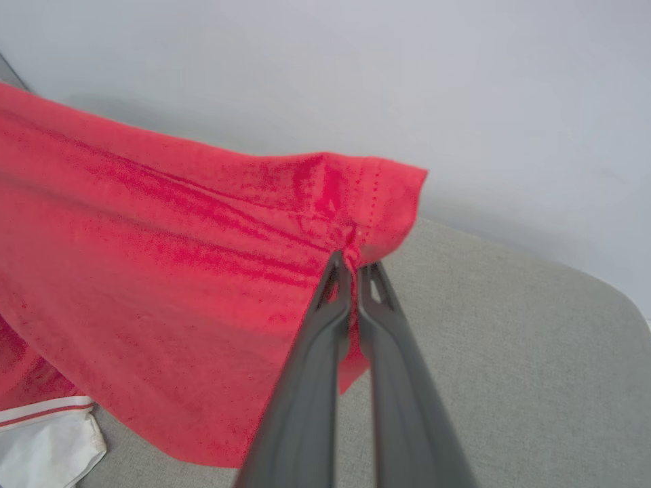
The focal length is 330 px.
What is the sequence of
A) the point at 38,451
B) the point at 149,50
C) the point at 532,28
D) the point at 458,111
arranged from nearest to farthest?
the point at 38,451
the point at 532,28
the point at 458,111
the point at 149,50

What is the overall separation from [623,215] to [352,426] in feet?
1.68

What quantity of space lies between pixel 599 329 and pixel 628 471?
0.15 m

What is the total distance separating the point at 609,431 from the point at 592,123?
1.183 feet

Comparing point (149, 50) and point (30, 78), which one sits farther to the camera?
point (30, 78)

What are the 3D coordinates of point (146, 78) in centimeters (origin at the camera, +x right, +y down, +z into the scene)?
(-32.8, -30.6, 62.2)

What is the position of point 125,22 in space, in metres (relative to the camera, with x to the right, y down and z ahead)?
(-0.323, -0.358, 0.540)

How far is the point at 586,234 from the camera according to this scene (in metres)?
0.52

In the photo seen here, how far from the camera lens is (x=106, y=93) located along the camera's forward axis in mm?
707

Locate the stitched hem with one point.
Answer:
[384,183]

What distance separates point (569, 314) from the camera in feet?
1.29

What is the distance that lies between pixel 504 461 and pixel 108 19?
0.82m

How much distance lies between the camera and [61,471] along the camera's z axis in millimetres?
292

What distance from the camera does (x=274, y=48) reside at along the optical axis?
18.70 inches

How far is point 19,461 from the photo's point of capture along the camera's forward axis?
0.29 meters

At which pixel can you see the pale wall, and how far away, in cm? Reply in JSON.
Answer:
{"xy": [526, 101], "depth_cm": 39.9}

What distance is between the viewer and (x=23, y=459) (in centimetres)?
29.5

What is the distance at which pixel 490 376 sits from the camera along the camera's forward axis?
341 millimetres

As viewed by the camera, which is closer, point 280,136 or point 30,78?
point 280,136
